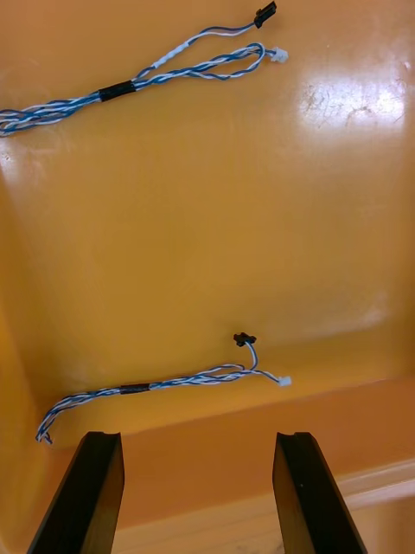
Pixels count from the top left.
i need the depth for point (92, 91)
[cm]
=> Its depth is about 17.5 cm.
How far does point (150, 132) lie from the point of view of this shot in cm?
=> Approximately 18.5 cm.
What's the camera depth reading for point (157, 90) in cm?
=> The depth is 17.9 cm.
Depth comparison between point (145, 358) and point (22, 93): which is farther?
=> It would be point (145, 358).
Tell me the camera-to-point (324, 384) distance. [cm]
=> Close to 25.2 cm.
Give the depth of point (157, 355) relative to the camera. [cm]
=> Roughly 22.4 cm from the viewpoint.
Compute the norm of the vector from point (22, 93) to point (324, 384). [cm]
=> About 26.4 cm apart.
